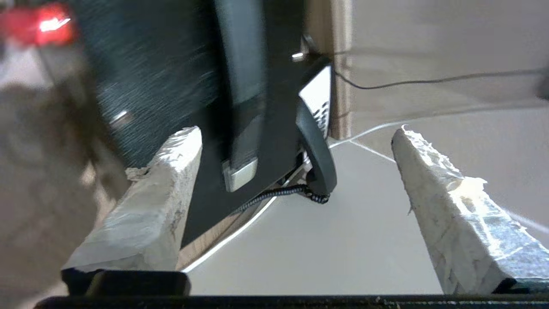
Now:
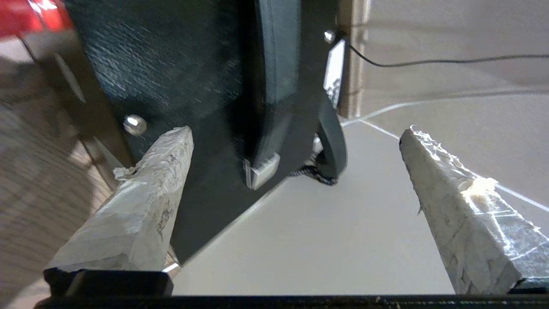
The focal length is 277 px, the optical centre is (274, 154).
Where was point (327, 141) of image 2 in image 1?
[313, 155]
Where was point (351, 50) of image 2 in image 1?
[337, 75]
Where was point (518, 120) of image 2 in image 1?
[492, 135]
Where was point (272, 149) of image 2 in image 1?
[246, 150]
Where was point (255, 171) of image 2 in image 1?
[233, 171]
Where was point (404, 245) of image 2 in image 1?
[394, 260]
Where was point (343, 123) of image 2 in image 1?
[333, 144]
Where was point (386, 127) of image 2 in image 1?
[375, 147]
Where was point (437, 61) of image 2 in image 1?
[413, 82]
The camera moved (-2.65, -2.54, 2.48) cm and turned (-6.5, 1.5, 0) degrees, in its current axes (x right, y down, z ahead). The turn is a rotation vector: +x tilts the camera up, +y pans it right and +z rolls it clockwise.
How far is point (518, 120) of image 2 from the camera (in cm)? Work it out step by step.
Same point in image 1: (492, 135)
Lens distortion: small
Corrected for the turn = (492, 135) rotated by (6.5, -1.5, 0) degrees = (483, 104)
Parallax in x = 483 - 518 = -35 px
Pixels from centre = 483 - 274 = 209 px
Depth = (focal length * move right - pixels from centre * move ahead) / parallax = (277 * (-2.65) - 209 * 2.48) / (-35) = (-734.05 - 518.32) / (-35) = -1252.37 / (-35) = 35.8 cm
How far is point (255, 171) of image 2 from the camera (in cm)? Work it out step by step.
Same point in image 1: (233, 171)
Lens distortion: small
Corrected for the turn = (233, 171) rotated by (6.5, -1.5, 0) degrees = (226, 140)
Parallax in y = 140 - 171 = -31 px
Pixels from centre = 140 - 154 = -14 px
Depth = (focal length * move down - pixels from centre * move ahead) / parallax = (277 * (-2.54) - (-14) * 2.48) / (-31) = (-703.58 - (-34.72)) / (-31) = -668.86 / (-31) = 21.6 cm
